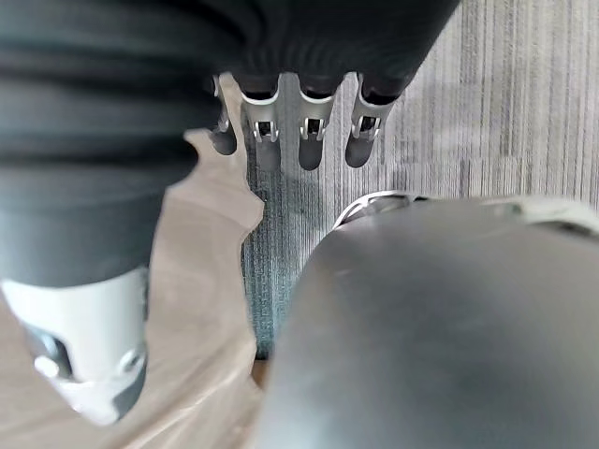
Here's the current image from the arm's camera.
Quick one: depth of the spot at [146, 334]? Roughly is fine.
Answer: It's roughly 25 cm from the lens.
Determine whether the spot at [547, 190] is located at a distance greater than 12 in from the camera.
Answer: Yes
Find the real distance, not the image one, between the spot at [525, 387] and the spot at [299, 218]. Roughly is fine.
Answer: 57 cm
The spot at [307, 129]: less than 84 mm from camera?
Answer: No
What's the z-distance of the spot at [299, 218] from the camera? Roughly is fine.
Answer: Roughly 64 cm.
